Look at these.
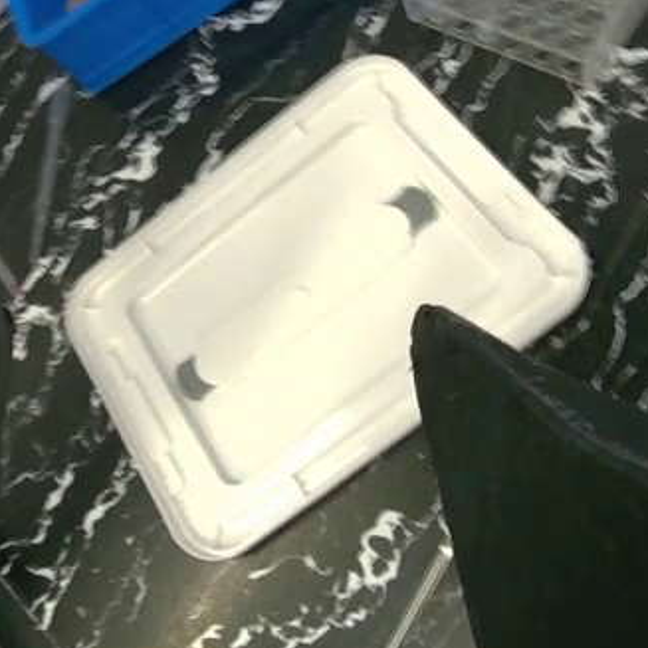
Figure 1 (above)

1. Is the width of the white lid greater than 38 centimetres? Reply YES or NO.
NO.
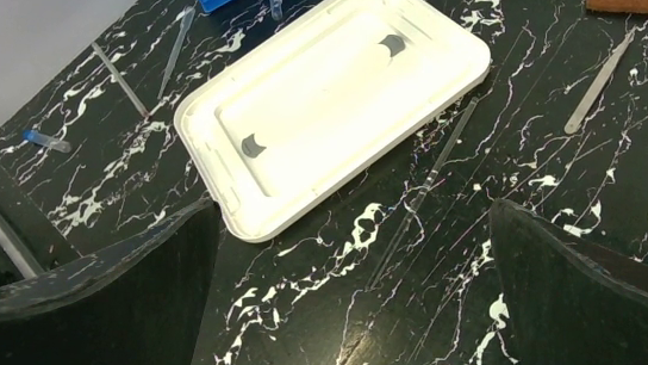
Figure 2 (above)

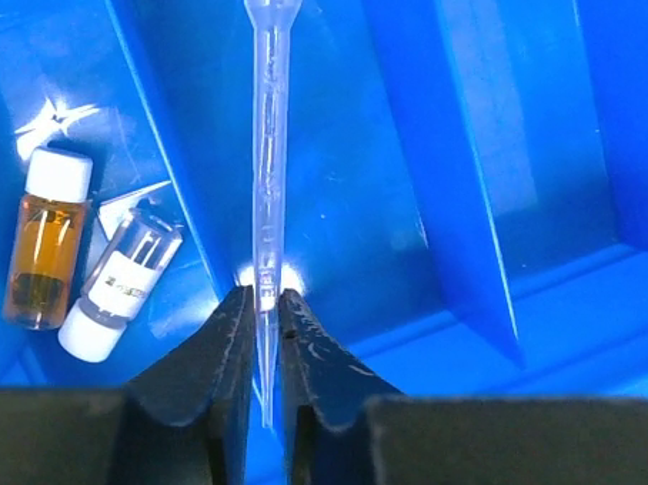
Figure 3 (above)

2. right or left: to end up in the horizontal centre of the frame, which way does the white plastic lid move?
Right.
